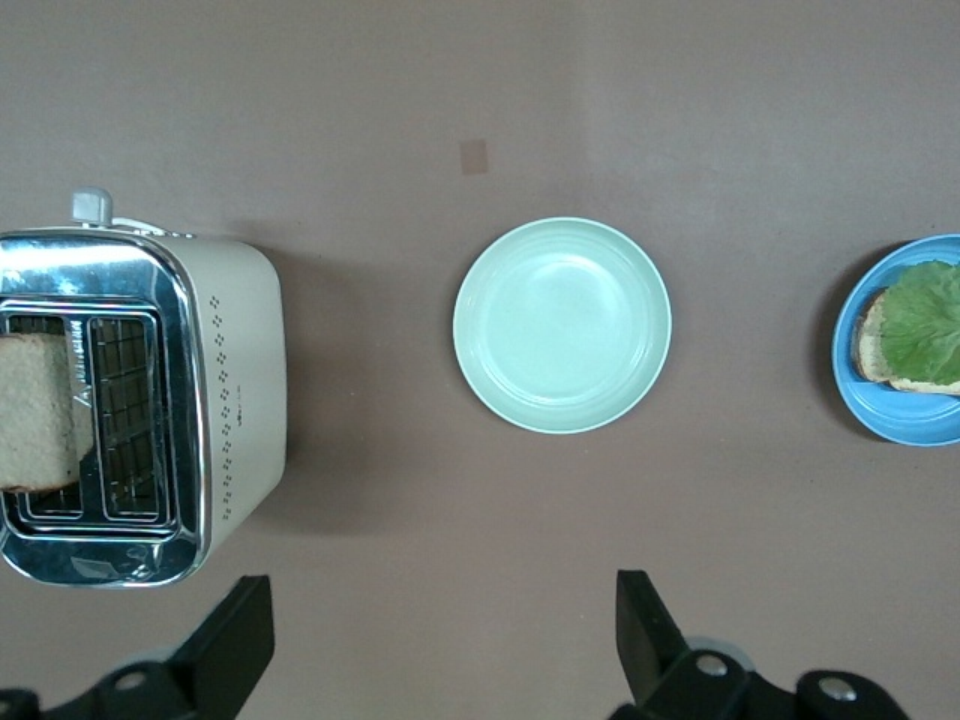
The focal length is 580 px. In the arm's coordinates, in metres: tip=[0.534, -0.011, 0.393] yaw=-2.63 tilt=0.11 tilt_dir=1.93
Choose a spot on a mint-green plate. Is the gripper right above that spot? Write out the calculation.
Mint-green plate: at (561, 315)
Going straight down, the gripper lands at: (480, 354)
Gap right in the picture ~ 0.077 m
Gap up in the picture ~ 0.035 m
Picture right, in the arm's axes = (cos(yaw), sin(yaw)) = (cos(-2.63), sin(-2.63)) = (-0.872, -0.490)
Picture up, in the arm's axes = (-sin(yaw), cos(yaw)) = (0.490, -0.872)
Move = gap right * picture right + gap up * picture up = 0.077 * (-0.872, -0.490) + 0.035 * (0.490, -0.872) = (-0.050, -0.068) m
New position = tip + move = (0.534, -0.011) + (-0.050, -0.068) = (0.484, -0.079) m
Distance to move = sqrt((-0.050)**2 + (-0.068)**2) = 0.084 m
Lined up (within 0.02 m)? 0.084 >= 0.02, so no
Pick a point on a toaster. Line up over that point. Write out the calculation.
Toaster: at (168, 318)
Going straight down, the gripper lands at: (480, 354)
Gap right in the picture ~ -0.195 m
Gap up in the picture ~ 0.055 m
Picture right, in the arm's axes = (cos(yaw), sin(yaw)) = (cos(-2.63), sin(-2.63)) = (-0.872, -0.490)
Picture up, in the arm's axes = (-sin(yaw), cos(yaw)) = (0.490, -0.872)
Move = gap right * picture right + gap up * picture up = -0.195 * (-0.872, -0.490) + 0.055 * (0.490, -0.872) = (0.197, 0.048) m
New position = tip + move = (0.534, -0.011) + (0.197, 0.048) = (0.731, 0.037) m
Distance to move = sqrt(0.197**2 + 0.048**2) = 0.203 m
Already lined up (within 0.02 m)? 0.203 >= 0.02, so no
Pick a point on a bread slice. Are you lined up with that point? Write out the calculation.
Bread slice: at (41, 438)
Going straight down, the gripper lands at: (480, 354)
Gap right in the picture ~ -0.281 m
Gap up in the picture ~ -0.020 m
Picture right, in the arm's axes = (cos(yaw), sin(yaw)) = (cos(-2.63), sin(-2.63)) = (-0.872, -0.490)
Picture up, in the arm's axes = (-sin(yaw), cos(yaw)) = (0.490, -0.872)
Move = gap right * picture right + gap up * picture up = -0.281 * (-0.872, -0.490) + (-0.020) * (0.490, -0.872) = (0.235, 0.155) m
New position = tip + move = (0.534, -0.011) + (0.235, 0.155) = (0.769, 0.144) m
Distance to move = sqrt(0.235**2 + 0.155**2) = 0.282 m
Lined up (within 0.02 m)? 0.282 >= 0.02, so no
